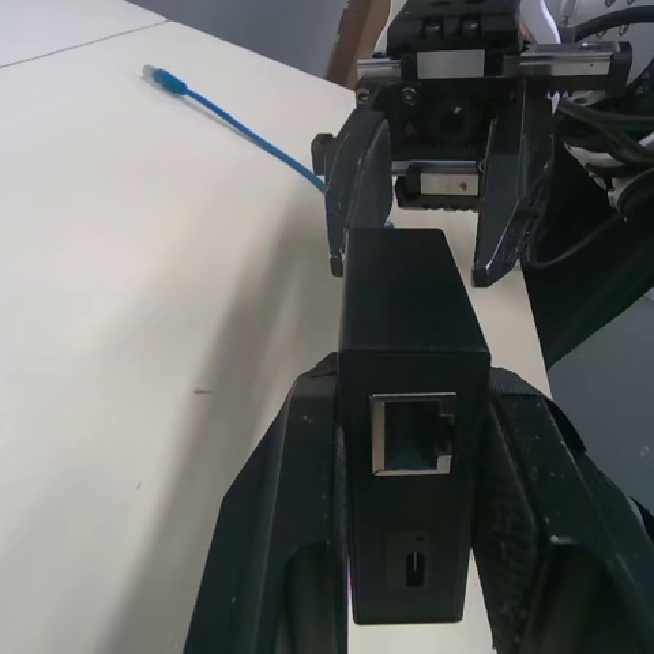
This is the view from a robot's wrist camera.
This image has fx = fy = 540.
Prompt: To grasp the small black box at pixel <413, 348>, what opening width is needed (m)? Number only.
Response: 0.019

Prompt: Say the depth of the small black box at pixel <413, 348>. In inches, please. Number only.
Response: 2.8

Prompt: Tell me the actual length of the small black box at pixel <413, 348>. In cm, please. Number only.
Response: 7.2

